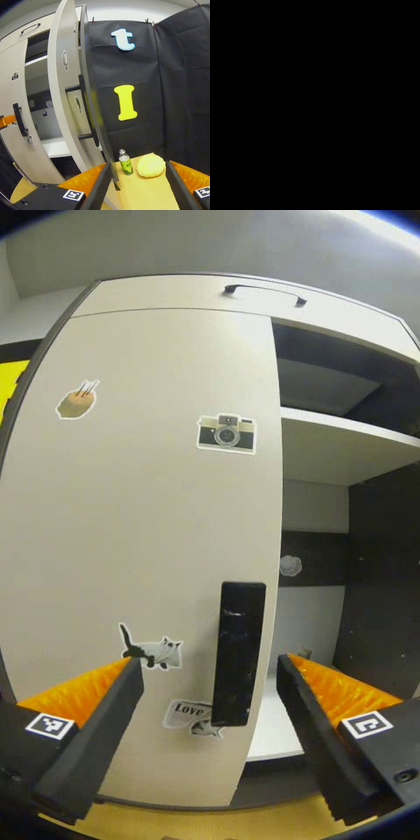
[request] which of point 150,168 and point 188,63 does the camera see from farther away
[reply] point 188,63
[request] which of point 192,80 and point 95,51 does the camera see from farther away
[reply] point 95,51
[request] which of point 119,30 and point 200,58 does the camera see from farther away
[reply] point 119,30
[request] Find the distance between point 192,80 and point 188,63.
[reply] 132mm
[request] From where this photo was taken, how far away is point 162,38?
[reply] 705mm
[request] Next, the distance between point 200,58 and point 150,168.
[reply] 737mm
